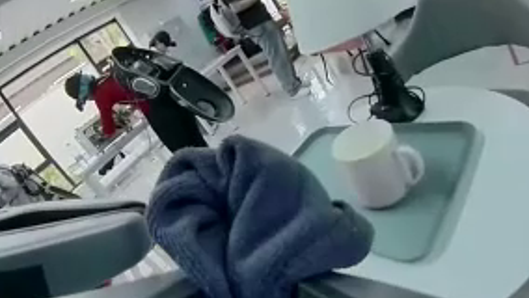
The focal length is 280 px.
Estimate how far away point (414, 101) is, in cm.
45.5
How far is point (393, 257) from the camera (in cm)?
27.3
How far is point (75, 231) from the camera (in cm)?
9.8
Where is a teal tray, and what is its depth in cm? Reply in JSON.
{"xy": [414, 228], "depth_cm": 28.8}
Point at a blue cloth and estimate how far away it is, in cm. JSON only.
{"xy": [248, 224], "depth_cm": 9.5}
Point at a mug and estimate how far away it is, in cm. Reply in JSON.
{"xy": [380, 168], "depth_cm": 31.4}
